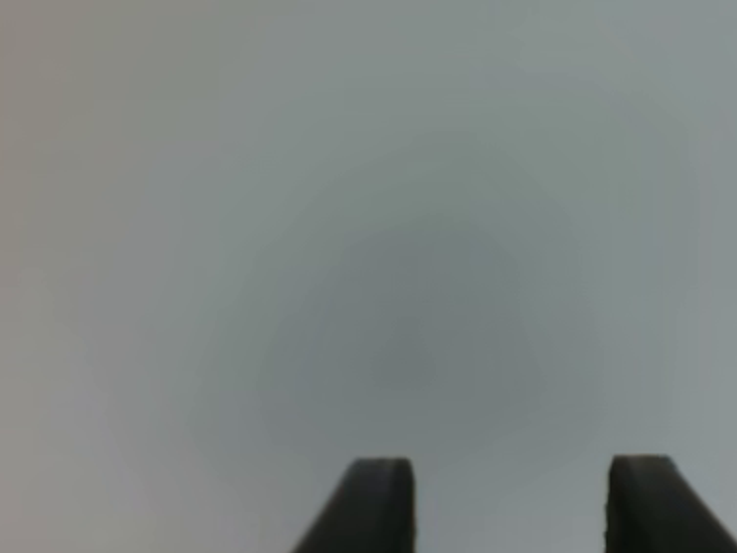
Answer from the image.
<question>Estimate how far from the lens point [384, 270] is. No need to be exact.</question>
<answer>about 0.46 m</answer>
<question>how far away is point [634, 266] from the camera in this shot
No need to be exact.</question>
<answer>about 0.45 m</answer>
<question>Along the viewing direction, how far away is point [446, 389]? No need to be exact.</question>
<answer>about 0.42 m</answer>
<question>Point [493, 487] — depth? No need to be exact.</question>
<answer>about 0.39 m</answer>
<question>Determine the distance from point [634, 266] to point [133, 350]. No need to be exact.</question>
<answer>about 0.19 m</answer>
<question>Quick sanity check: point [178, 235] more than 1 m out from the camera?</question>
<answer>no</answer>
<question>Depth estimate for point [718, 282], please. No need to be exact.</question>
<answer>about 0.44 m</answer>
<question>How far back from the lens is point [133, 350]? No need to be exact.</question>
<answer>about 0.44 m</answer>
